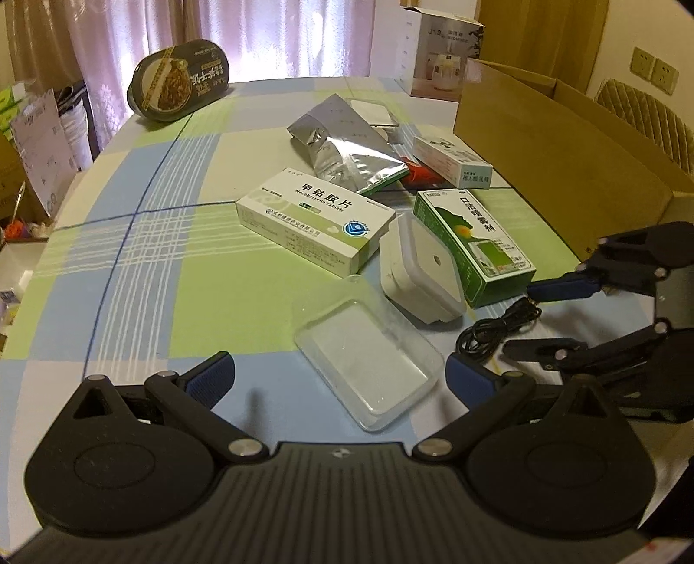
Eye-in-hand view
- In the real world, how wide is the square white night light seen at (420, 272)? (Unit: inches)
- 3.0 in.
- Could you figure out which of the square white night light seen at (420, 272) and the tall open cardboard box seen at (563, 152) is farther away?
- The tall open cardboard box.
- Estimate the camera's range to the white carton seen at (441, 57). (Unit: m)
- 0.493 m.
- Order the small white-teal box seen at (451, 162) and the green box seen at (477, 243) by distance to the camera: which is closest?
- The green box.
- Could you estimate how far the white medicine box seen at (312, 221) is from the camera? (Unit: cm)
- 25.4 cm.
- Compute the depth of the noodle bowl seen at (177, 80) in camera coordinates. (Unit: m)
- 0.416 m.
